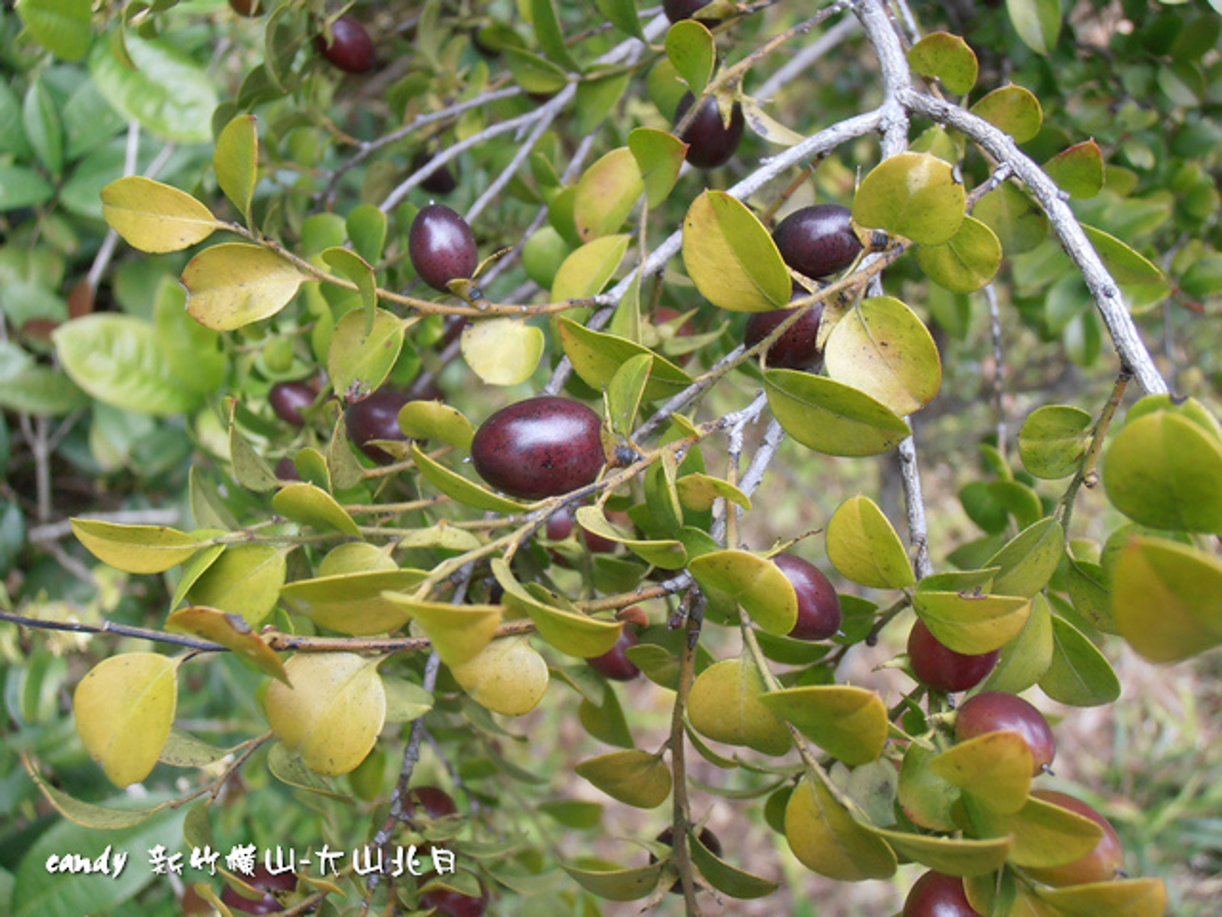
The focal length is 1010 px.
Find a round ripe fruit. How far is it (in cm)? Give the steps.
Location: (539, 447)
Opposite edges: (472, 457), (600, 440)
Apparent size = √((600 − 472)² + (457 − 440)²) = 129 px
True size ≈ 1.8 cm
Distance = focal length × true size ÷ apparent size = 1010 × 1.8 ÷ 129 = 14.1 cm
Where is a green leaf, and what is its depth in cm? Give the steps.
Location: (123, 363)
Opposite edges: (60, 327), (195, 407)
Apparent size = √((195 − 60)² + (407 − 327)²) = 157 px
True size ≈ 3.7 cm
Distance = focal length × true size ÷ apparent size = 1010 × 3.7 ÷ 157 = 23.8 cm
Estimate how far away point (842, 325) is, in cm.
13.9
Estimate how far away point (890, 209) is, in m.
0.132
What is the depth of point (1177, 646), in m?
0.103
